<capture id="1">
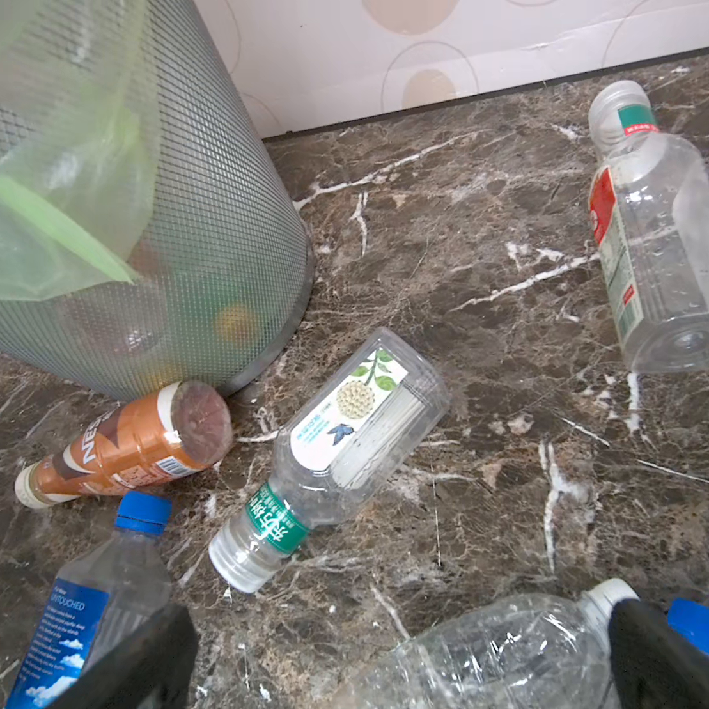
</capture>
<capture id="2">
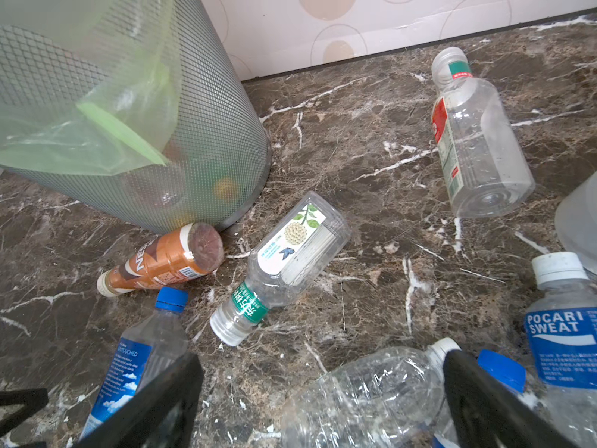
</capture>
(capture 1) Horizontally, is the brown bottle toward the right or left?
Left
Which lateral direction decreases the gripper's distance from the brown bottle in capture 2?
Left
